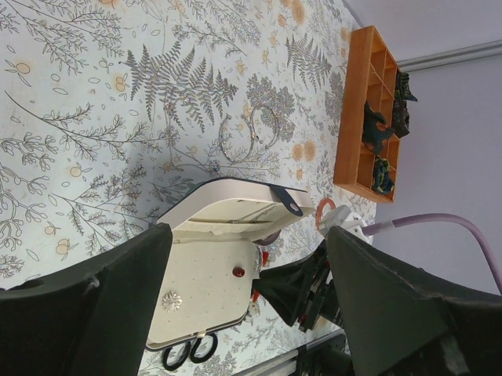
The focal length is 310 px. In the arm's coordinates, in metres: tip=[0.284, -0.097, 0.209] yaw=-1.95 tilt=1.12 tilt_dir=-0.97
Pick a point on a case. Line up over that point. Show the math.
Case: at (227, 213)
Where the gripper would land: (84, 207)
Gap right in the image ≈ 0.103 m
Gap up in the image ≈ -0.007 m
Image right, in the arm's axes = (cos(yaw), sin(yaw)) = (cos(-1.95), sin(-1.95)) = (-0.370, -0.929)
Image up, in the arm's axes = (-sin(yaw), cos(yaw)) = (0.929, -0.370)
Move = gap right × image right + gap up × image up = 0.103 × (-0.370, -0.929) + (-0.007) × (0.929, -0.370) = (-0.045, -0.093) m
Target = tip + move = (0.284, -0.097) + (-0.045, -0.093) = (0.239, -0.190) m
Distance to move = √((-0.045)² + (-0.093)²) = 0.103 m
Lined up already (within 0.02 m)? 0.103 ≥ 0.02, so no
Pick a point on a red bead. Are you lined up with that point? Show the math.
Red bead: at (238, 272)
Where the gripper would land: (84, 207)
Gap right in the image ≈ 0.163 m
Gap up in the image ≈ -0.089 m
Image right, in the arm's axes = (cos(yaw), sin(yaw)) = (cos(-1.95), sin(-1.95)) = (-0.370, -0.929)
Image up, in the arm's axes = (-sin(yaw), cos(yaw)) = (0.929, -0.370)
Move = gap right × image right + gap up × image up = 0.163 × (-0.370, -0.929) + (-0.089) × (0.929, -0.370) = (-0.143, -0.118) m
Target = tip + move = (0.284, -0.097) + (-0.143, -0.118) = (0.141, -0.215) m
Distance to move = √((-0.143)² + (-0.118)²) = 0.185 m
Lined up (within 0.02 m)? 0.185 ≥ 0.02, so no
